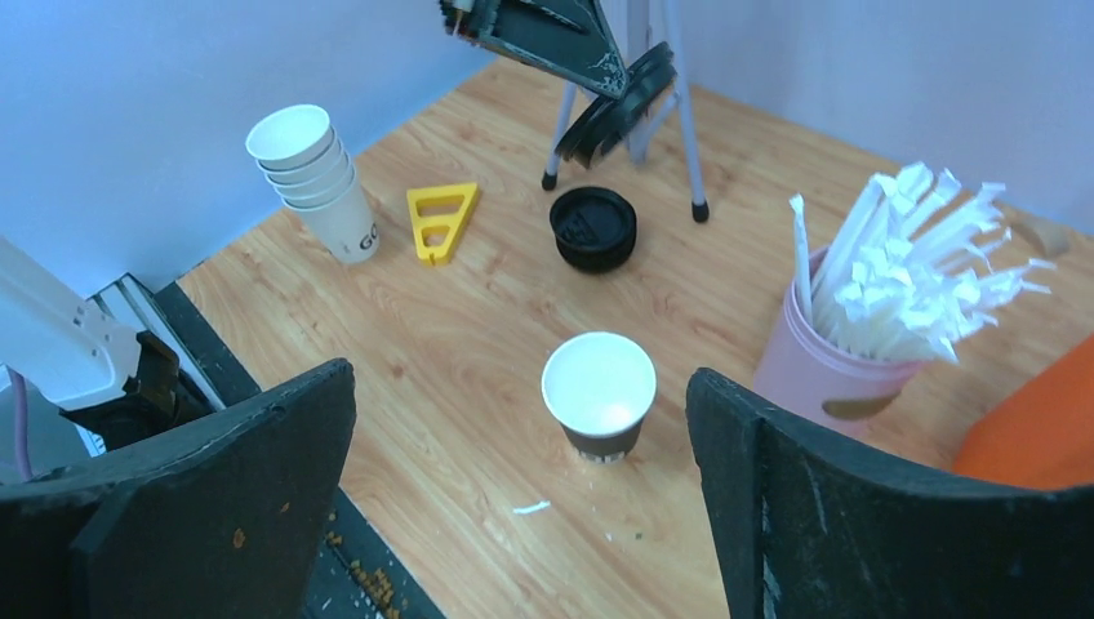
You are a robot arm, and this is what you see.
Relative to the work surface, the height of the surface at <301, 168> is 16.0 cm.
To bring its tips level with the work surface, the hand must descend 37.1 cm.
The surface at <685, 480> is 0.0 cm above the work surface.
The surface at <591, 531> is 0.0 cm above the work surface.
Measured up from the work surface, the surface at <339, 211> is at 9.0 cm.
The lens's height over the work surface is 50.1 cm.
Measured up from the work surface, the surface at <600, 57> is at 34.0 cm.
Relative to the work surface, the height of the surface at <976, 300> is 22.2 cm.
